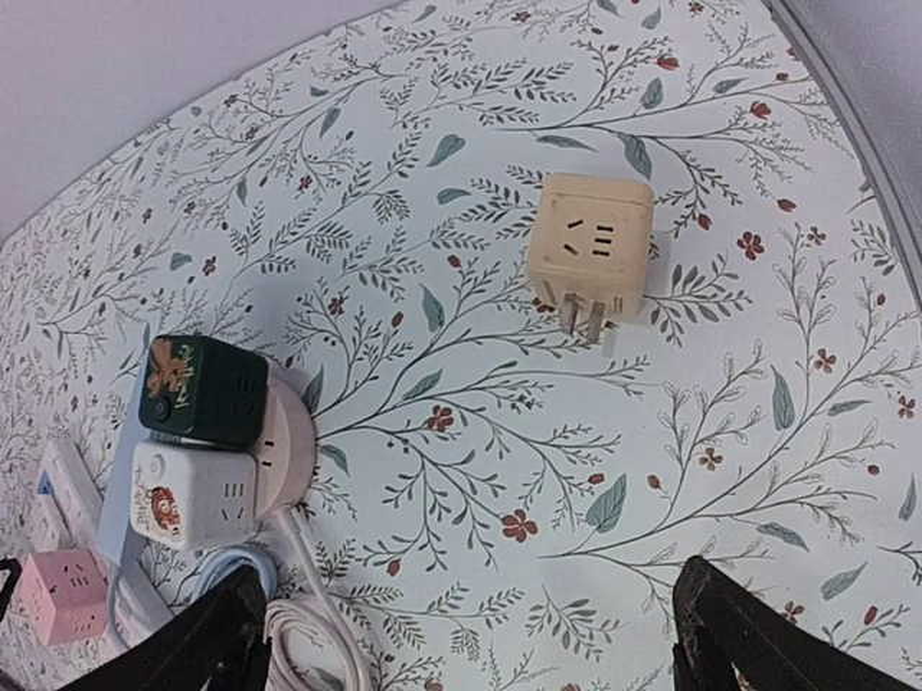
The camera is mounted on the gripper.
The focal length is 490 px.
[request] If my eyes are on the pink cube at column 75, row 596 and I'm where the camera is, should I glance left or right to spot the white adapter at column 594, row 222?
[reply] Right.
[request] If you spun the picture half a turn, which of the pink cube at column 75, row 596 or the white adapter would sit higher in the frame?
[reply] The pink cube.
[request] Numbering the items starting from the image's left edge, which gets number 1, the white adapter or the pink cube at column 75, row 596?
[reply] The pink cube.
